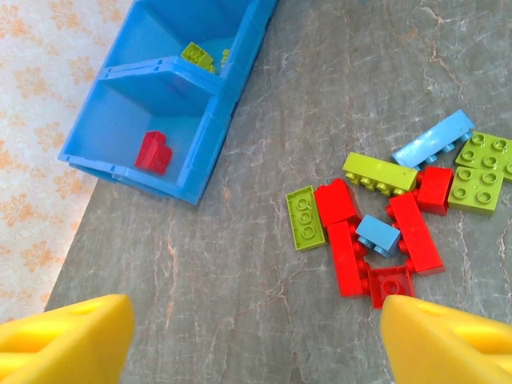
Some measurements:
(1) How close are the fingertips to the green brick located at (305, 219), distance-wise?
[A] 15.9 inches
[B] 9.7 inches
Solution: B
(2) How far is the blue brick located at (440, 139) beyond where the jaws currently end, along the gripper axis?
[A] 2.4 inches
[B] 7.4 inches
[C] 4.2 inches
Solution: B
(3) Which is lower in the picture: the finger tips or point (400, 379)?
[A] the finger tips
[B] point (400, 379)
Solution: B
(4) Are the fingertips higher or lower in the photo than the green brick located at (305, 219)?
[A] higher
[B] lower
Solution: B
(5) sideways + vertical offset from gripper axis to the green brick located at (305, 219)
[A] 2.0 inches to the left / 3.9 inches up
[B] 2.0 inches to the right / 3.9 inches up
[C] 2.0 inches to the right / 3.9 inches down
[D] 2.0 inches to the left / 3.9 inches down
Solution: C
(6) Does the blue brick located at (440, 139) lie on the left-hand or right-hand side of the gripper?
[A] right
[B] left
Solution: A
